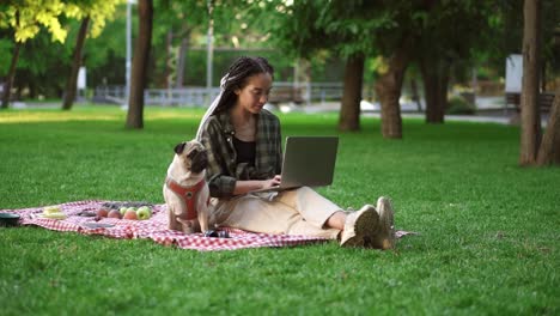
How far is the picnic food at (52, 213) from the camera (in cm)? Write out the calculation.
Edges: (42, 214), (66, 214)
True size ≈ 22.1 cm
Size in the image = 66 − 42 = 24 px
Focal length ≈ 1000 px
Distance from the camera = focal length × true size ÷ size in the image = 1000 × 22.1 ÷ 24 = 920.8 cm
